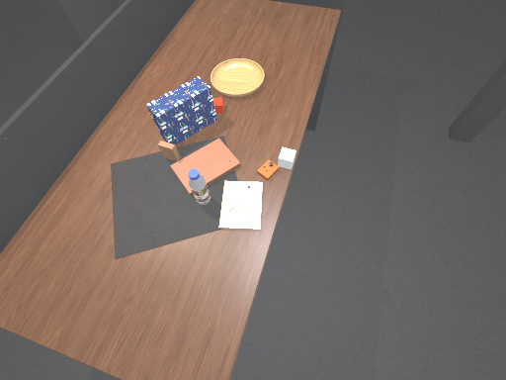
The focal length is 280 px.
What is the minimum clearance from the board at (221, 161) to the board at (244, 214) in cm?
2.2 cm

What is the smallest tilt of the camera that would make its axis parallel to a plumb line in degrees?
29°

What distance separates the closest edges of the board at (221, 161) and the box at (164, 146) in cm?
1.1 cm

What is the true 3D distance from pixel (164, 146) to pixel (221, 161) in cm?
19.5 cm

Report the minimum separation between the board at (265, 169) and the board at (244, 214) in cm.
1.7 cm

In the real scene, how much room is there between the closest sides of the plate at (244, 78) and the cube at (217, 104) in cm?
3.6 cm

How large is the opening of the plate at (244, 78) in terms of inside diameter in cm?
21.3 cm

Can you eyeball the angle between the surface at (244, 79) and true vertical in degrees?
90°

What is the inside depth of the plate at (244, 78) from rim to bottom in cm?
2.6 cm

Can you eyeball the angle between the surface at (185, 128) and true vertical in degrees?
0°

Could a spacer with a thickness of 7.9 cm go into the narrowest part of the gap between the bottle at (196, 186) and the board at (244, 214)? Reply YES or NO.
NO

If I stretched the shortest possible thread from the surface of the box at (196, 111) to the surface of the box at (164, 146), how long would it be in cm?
2.9 cm

